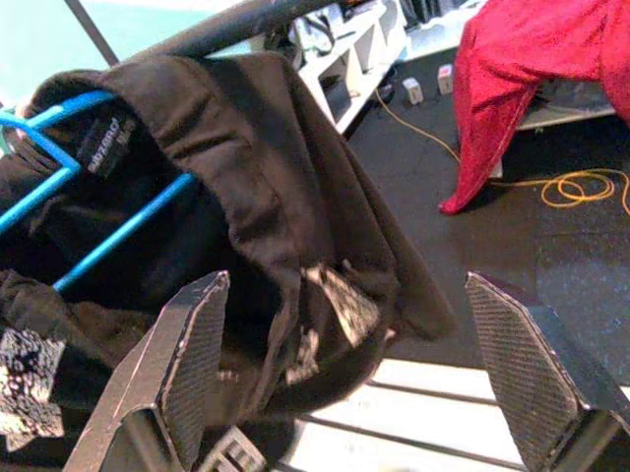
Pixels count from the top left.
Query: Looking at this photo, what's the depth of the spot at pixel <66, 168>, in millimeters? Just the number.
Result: 229
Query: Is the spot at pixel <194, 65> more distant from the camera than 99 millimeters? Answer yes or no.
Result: yes
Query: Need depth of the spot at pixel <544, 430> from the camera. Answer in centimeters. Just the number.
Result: 7.6
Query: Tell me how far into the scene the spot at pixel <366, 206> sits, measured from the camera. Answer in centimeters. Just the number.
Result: 31.2
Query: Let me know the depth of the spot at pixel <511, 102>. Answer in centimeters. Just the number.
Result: 106.5
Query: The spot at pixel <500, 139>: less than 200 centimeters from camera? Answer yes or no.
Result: yes
